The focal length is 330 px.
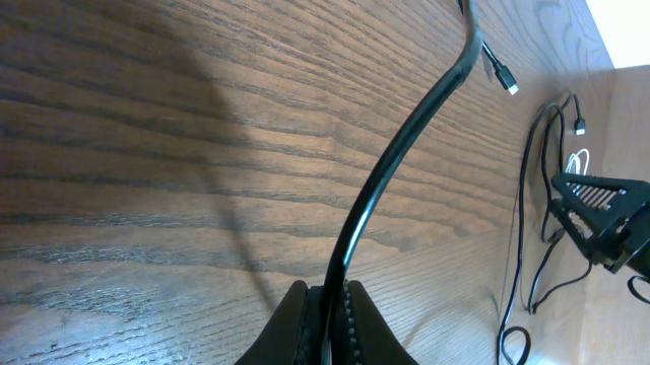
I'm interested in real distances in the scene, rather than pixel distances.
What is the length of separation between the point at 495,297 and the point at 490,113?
20.5 centimetres

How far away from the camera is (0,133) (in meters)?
0.084

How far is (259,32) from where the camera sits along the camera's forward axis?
0.132 metres

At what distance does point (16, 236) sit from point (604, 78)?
3.302ft

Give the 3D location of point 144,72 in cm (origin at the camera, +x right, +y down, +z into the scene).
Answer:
(-5.9, -3.6, 10.5)

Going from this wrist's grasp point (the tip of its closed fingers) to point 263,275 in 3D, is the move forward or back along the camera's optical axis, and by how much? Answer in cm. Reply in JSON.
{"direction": "forward", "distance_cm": 5.0}

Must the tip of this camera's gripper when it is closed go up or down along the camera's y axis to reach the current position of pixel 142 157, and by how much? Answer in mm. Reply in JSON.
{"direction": "up", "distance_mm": 42}

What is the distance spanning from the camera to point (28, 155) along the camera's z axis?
8.8 cm

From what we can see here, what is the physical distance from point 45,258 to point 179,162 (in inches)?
1.82

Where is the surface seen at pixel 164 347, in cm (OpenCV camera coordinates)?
(-5.9, 6.0, 11.8)

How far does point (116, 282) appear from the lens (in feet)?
0.346

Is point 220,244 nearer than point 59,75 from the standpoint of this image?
No

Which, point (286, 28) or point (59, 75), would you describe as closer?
point (59, 75)

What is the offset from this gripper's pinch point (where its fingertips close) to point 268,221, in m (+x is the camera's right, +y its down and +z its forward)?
(-0.025, -0.017, 0.049)

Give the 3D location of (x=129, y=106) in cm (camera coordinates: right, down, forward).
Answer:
(-6.2, -2.4, 10.3)

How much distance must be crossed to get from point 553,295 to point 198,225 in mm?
664

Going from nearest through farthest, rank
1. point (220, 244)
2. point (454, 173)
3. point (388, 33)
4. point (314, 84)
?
point (220, 244), point (314, 84), point (388, 33), point (454, 173)

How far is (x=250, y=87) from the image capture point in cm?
13.2

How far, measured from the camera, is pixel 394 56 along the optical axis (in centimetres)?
19.5

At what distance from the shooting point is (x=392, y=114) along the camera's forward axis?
199 mm

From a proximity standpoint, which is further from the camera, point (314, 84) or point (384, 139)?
point (384, 139)

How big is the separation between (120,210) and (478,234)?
300 mm

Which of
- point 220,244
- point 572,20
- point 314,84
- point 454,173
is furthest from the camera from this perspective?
point 572,20

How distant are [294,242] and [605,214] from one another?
13.19 inches

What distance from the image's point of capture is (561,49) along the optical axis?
45.8cm

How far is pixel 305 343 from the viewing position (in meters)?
0.072

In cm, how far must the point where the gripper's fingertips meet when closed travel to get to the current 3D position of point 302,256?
6.5
